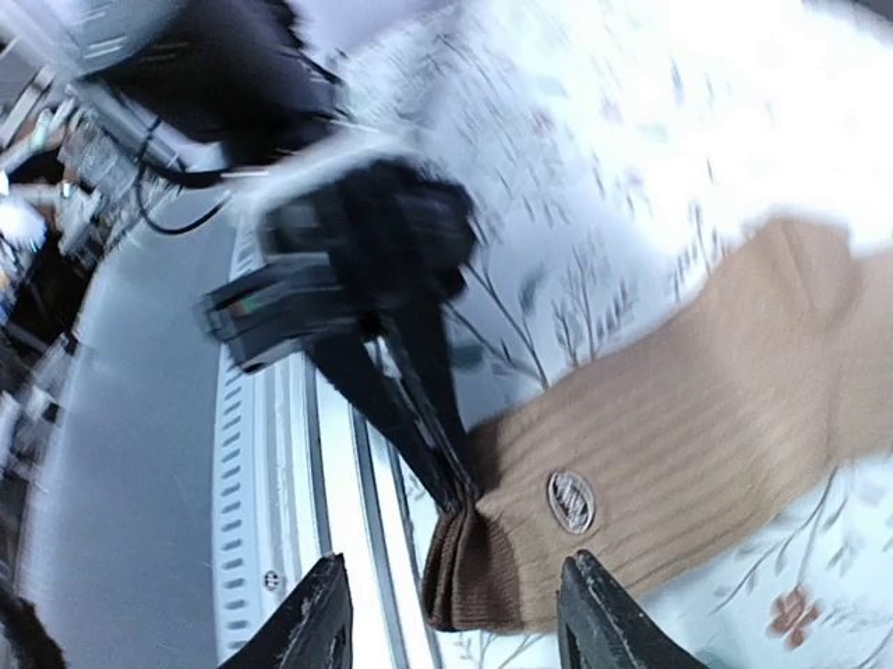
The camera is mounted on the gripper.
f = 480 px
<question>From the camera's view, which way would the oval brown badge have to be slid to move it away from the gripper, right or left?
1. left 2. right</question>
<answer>2</answer>
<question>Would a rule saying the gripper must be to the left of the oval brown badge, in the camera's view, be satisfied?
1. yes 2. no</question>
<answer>1</answer>
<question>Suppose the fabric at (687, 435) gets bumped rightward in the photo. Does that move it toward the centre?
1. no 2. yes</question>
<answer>1</answer>
